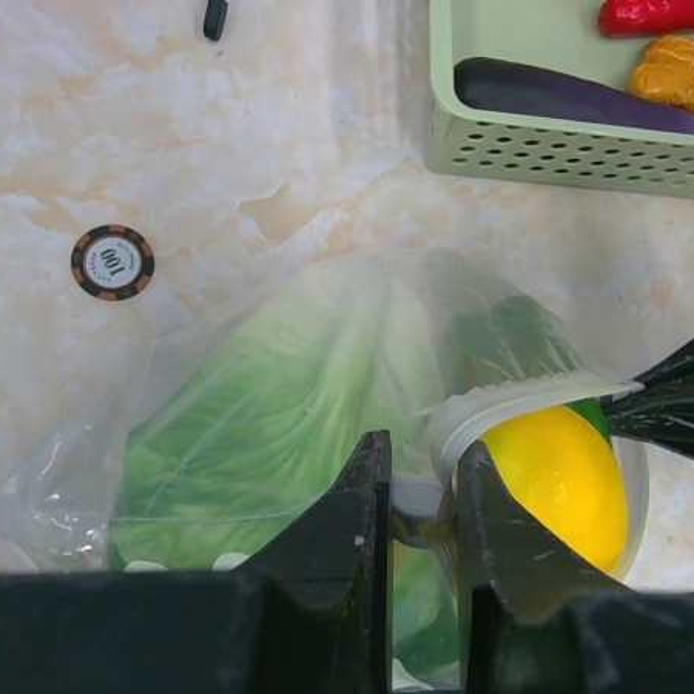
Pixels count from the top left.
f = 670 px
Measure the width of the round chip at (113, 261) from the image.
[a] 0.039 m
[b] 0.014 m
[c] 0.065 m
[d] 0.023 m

a

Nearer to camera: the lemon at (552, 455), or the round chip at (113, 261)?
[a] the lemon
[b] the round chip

a

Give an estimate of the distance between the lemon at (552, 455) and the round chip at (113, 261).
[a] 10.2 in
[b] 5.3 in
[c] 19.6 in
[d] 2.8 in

a

